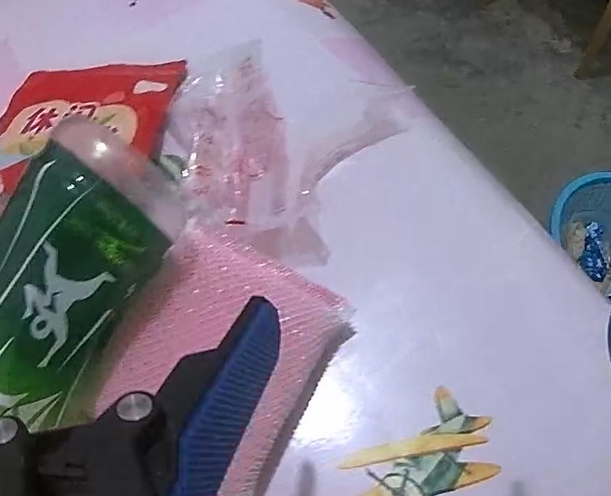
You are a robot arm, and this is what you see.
> Need depth of the basket at x=594, y=191 from the camera. (in cm)
62.6
> Is the pink packet at x=186, y=320 at a shallower depth than the green bottle at x=51, y=283?
no
> Which of the surface at x=82, y=61 and the surface at x=575, y=19 is at the front, depth-wise?
surface at x=82, y=61
> The surface at x=610, y=206 — depth in cm?
64.5
> Is the surface at x=265, y=156 less than 44 cm from the camera?
yes
> Give the 3D distance separating the green bottle at x=51, y=283 and the basket at x=594, y=191. (in cm)
68.3
> The surface at x=345, y=131 — depth in cm?
29.3
